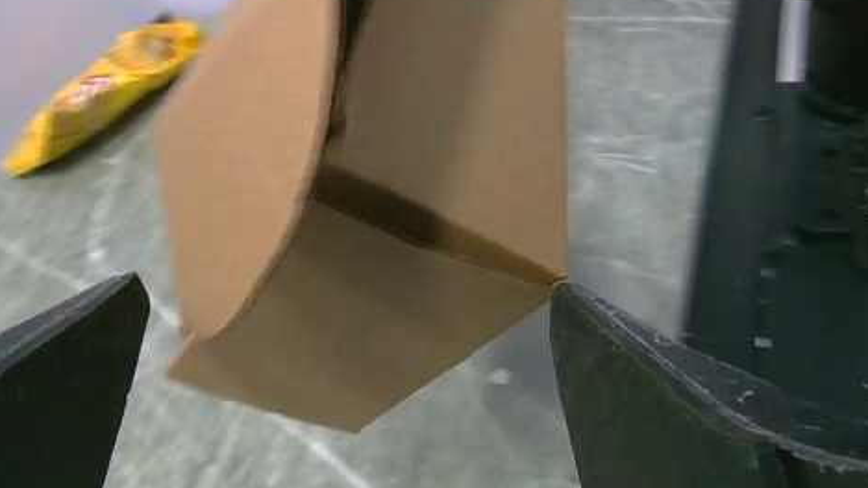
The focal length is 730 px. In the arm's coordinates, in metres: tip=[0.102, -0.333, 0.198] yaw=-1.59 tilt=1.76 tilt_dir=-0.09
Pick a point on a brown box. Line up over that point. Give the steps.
Brown box: at (378, 244)
Going straight down, the gripper lands at: (344, 299)
Gap right in the image ≈ 0.013 m
Gap up in the image ≈ -0.002 m
Image right, in the arm's axes = (cos(yaw), sin(yaw)) = (cos(-1.59), sin(-1.59)) = (-0.019, -1.000)
Image up, in the arm's axes = (-sin(yaw), cos(yaw)) = (1.000, -0.019)
Move = gap right × image right + gap up × image up = 0.013 × (-0.019, -1.000) + (-0.002) × (1.000, -0.019) = (-0.002, -0.013) m
New position = tip + move = (0.102, -0.333) + (-0.002, -0.013) = (0.100, -0.346) m
Distance to move = √((-0.002)² + (-0.013)²) = 0.013 m
Lined up before the move (within 0.02 m)? 0.013 < 0.02, so yes
